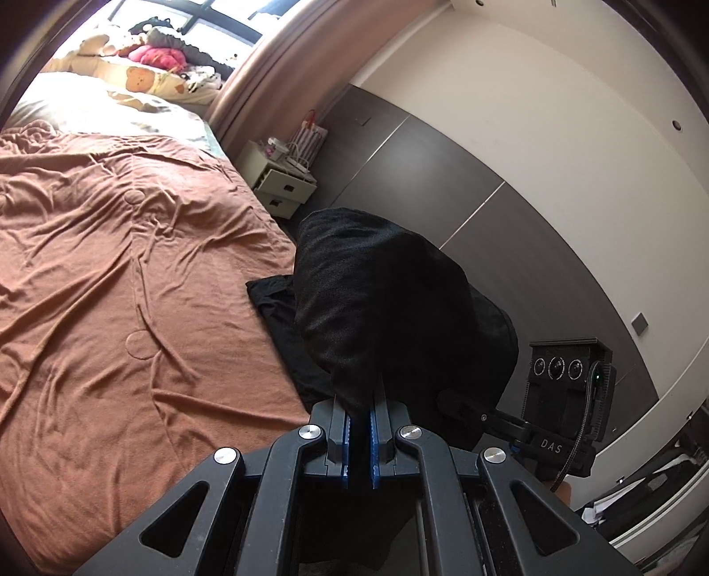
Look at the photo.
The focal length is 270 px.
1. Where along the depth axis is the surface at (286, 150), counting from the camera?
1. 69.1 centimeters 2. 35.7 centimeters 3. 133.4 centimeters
3
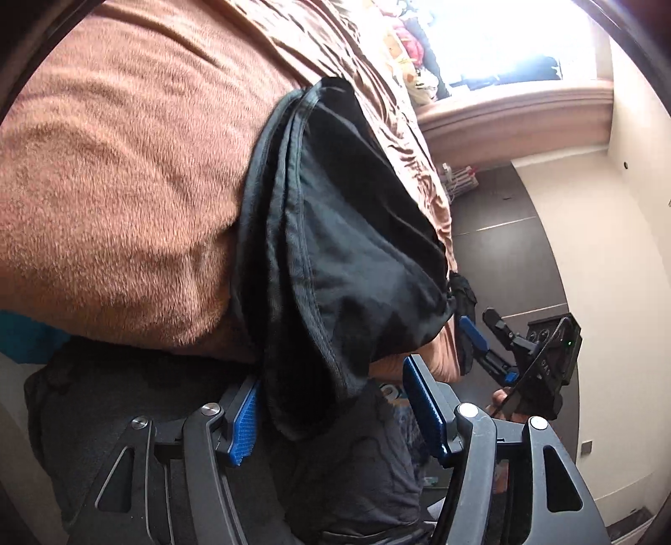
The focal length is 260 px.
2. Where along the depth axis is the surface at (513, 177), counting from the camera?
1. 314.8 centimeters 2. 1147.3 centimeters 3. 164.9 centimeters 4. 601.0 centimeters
3
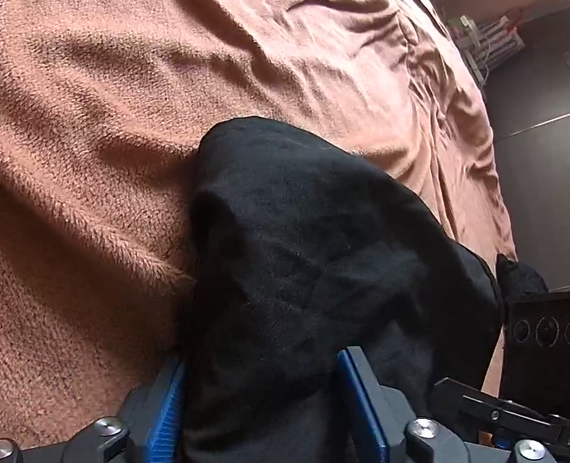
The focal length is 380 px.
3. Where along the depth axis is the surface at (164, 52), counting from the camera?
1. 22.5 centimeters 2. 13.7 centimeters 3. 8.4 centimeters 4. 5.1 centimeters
2
